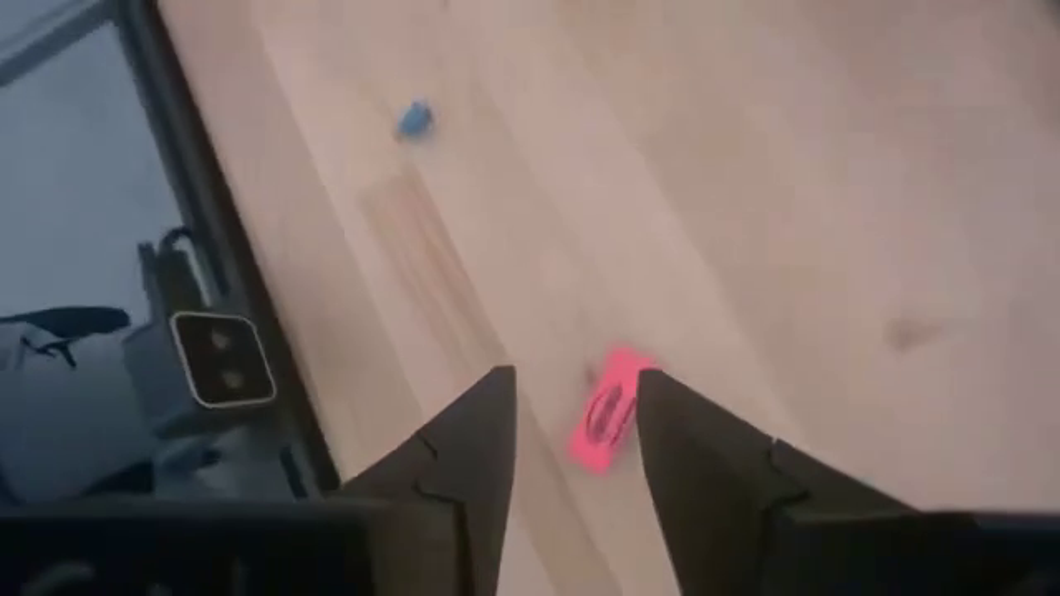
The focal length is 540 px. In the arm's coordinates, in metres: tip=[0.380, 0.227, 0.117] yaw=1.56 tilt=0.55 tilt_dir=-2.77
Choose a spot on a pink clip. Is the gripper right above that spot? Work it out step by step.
Pink clip: pixel (605, 408)
Where the gripper would land: (617, 383)
Gap right in the image ≈ -0.005 m
Gap up in the image ≈ -0.010 m
Image right, in the arm's axes = (cos(yaw), sin(yaw)) = (cos(1.56), sin(1.56)) = (0.011, 1.000)
Image up, in the arm's axes = (-sin(yaw), cos(yaw)) = (-1.000, 0.011)
Move = gap right × image right + gap up × image up = -0.005 × (0.011, 1.000) + (-0.010) × (-1.000, 0.011) = (0.010, -0.005) m
New position = tip + move = (0.380, 0.227) + (0.010, -0.005) = (0.390, 0.222) m
Distance to move = √(0.010² + (-0.005)²) = 0.011 m
Lined up (within 0.02 m)? 0.011 < 0.02, so yes
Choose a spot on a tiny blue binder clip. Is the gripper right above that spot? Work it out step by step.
Tiny blue binder clip: pixel (414, 118)
Where the gripper would land: (617, 383)
Gap right in the image ≈ -0.093 m
Gap up in the image ≈ 0.124 m
Image right, in the arm's axes = (cos(yaw), sin(yaw)) = (cos(1.56), sin(1.56)) = (0.011, 1.000)
Image up, in the arm's axes = (-sin(yaw), cos(yaw)) = (-1.000, 0.011)
Move = gap right × image right + gap up × image up = -0.093 × (0.011, 1.000) + 0.124 × (-1.000, 0.011) = (-0.125, -0.092) m
New position = tip + move = (0.380, 0.227) + (-0.125, -0.092) = (0.255, 0.135) m
Distance to move = √((-0.125)² + (-0.092)²) = 0.155 m
Lined up (within 0.02 m)? 0.155 ≥ 0.02, so no
